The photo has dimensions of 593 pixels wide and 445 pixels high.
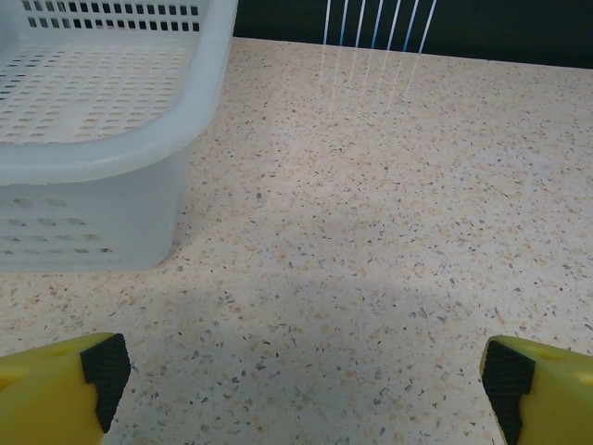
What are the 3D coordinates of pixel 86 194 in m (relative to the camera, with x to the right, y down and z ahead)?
(-0.069, -0.009, 0.117)

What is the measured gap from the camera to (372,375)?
0.534 feet

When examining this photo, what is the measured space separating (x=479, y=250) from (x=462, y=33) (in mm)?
300

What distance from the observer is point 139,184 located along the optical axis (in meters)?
0.122

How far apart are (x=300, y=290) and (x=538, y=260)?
14.4 cm

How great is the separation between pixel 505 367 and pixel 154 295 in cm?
15.7

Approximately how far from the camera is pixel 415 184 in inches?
9.83

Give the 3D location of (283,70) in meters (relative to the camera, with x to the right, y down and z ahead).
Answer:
(-0.013, -0.147, 0.350)

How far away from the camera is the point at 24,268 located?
17.5 cm

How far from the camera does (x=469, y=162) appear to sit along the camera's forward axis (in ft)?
0.885

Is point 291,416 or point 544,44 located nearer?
point 291,416

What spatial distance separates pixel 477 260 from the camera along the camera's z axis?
20.9 cm

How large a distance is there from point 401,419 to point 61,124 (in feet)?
0.983

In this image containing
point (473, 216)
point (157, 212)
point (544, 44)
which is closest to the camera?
point (157, 212)

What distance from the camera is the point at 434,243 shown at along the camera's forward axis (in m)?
0.216

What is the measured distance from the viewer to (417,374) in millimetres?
164

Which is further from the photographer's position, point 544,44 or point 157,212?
point 544,44

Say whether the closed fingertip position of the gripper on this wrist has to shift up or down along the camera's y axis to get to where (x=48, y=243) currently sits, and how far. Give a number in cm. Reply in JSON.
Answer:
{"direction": "up", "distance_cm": 2.5}

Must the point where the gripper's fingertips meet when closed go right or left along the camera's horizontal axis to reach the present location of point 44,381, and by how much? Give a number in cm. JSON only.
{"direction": "left", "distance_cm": 4.9}

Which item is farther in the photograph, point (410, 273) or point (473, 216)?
point (473, 216)

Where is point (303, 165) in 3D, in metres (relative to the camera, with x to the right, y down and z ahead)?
(0.005, -0.040, 0.257)

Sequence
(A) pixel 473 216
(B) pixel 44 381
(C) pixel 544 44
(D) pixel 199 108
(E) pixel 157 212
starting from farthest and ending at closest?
(C) pixel 544 44 → (A) pixel 473 216 → (E) pixel 157 212 → (D) pixel 199 108 → (B) pixel 44 381

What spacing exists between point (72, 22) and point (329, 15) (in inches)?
10.30

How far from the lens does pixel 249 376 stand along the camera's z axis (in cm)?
15.9

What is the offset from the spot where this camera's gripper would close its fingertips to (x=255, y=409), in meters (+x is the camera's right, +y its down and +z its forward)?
(-0.019, 0.044, 0.058)

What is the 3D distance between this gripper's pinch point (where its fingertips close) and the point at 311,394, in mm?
75

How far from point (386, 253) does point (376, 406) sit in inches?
3.31
